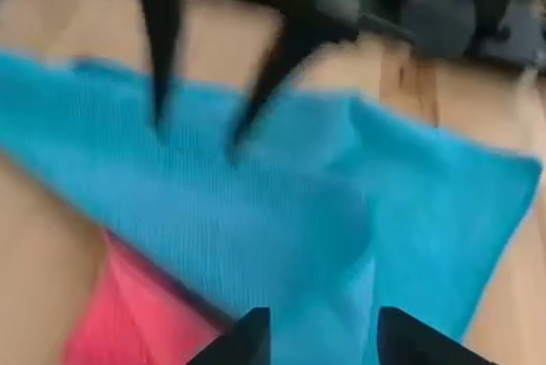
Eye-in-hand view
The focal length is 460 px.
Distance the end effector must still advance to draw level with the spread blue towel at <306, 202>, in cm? 14.4 centimeters
